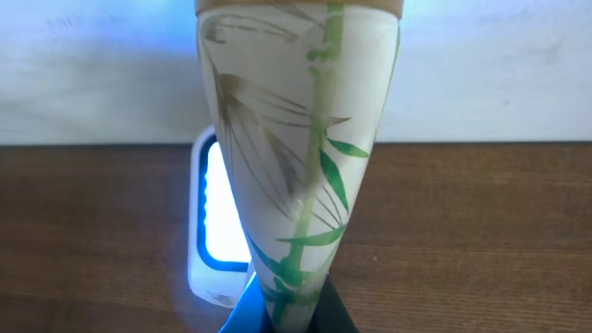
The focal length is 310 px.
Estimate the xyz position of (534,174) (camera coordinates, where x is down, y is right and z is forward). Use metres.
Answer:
(0.007, 0.188, 0.250)

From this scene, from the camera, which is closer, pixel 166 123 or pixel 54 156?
pixel 166 123

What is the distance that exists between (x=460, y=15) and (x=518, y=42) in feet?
0.134

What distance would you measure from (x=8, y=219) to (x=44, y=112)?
0.405ft

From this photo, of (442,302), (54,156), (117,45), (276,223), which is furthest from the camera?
(54,156)

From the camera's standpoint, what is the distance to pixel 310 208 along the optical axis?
0.066 metres

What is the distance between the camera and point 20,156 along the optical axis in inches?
13.73

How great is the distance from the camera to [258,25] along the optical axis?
6.1 cm

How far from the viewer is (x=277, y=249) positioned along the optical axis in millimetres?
67

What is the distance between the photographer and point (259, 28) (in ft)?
0.201

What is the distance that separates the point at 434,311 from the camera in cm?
22.2

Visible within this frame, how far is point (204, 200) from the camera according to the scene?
0.652ft

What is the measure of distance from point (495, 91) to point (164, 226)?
0.284m

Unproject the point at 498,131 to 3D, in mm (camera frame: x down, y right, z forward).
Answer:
(-28, 162, 253)

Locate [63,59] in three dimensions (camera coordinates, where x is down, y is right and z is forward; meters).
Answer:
(-0.077, -0.167, 0.220)

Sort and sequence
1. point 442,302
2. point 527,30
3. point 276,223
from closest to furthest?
1. point 276,223
2. point 527,30
3. point 442,302

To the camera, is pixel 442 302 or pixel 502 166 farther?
pixel 502 166

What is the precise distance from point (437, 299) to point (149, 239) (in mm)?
243

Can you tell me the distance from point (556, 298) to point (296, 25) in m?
0.261

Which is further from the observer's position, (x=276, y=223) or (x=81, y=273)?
(x=81, y=273)

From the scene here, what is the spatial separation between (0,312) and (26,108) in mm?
187

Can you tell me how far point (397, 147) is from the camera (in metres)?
0.278

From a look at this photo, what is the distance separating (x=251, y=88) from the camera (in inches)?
2.54
